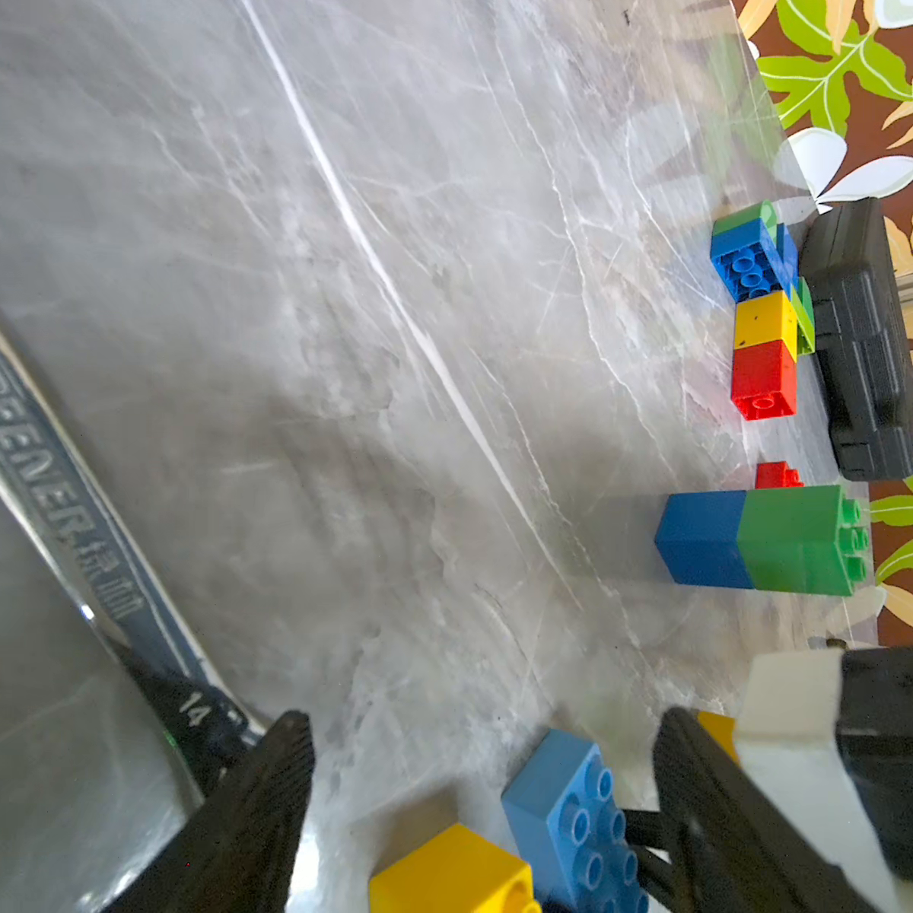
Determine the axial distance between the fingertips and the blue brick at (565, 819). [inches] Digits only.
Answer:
1.1
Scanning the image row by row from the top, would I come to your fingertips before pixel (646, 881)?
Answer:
yes
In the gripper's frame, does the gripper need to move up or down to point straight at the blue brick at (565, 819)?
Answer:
down
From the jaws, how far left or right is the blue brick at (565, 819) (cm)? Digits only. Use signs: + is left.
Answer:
-2.5
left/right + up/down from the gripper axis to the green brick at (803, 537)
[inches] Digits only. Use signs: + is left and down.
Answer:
[-5.2, 1.5]
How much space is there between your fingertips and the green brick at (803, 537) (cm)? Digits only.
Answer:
17.8
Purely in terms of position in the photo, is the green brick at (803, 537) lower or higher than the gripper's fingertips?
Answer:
higher
